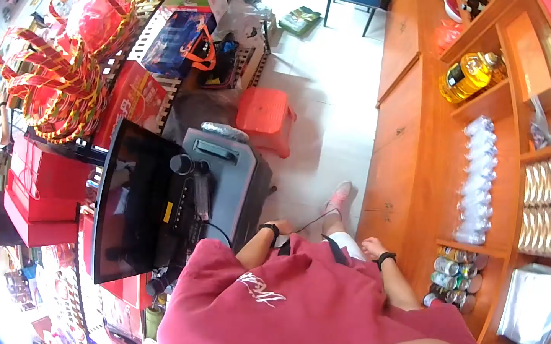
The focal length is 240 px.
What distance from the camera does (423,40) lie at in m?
0.899

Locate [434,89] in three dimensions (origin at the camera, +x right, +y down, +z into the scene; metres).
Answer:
(0.722, -0.388, 0.850)

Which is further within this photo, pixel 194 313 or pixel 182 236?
pixel 182 236

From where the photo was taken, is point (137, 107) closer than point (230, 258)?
No

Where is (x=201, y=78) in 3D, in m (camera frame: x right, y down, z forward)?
(-0.425, -0.501, 1.175)

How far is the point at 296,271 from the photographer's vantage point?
44.8 cm

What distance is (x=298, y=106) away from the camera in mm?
1688

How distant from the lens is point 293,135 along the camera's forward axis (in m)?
1.640

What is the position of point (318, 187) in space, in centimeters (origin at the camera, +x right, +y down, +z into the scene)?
(29.7, 10.5, 160.7)

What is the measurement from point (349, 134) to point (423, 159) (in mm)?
837

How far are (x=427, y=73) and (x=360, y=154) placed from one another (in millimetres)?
807

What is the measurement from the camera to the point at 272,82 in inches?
68.02

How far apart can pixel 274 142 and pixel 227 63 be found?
0.540 m

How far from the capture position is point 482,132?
27.87 inches

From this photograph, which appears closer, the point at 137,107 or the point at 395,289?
the point at 395,289

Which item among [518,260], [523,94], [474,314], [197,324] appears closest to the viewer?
[197,324]

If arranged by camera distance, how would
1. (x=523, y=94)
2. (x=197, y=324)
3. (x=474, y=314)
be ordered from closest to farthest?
(x=197, y=324), (x=523, y=94), (x=474, y=314)

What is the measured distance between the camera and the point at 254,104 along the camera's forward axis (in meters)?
1.319

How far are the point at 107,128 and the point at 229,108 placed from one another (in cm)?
73.2

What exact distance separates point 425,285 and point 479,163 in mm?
579

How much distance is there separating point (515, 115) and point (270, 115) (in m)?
1.172

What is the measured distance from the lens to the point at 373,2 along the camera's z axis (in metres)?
1.392

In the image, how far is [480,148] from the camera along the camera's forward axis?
0.710 meters
